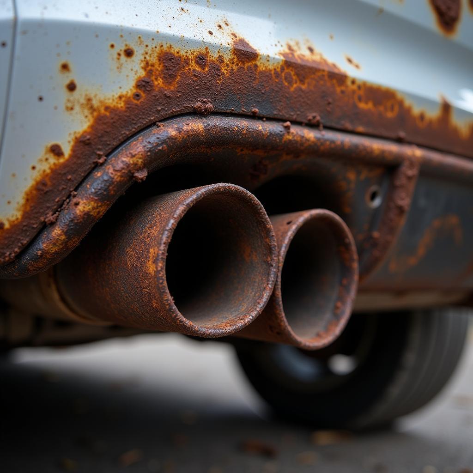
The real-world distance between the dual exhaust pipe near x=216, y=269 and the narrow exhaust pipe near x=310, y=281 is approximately 2.8 inches.
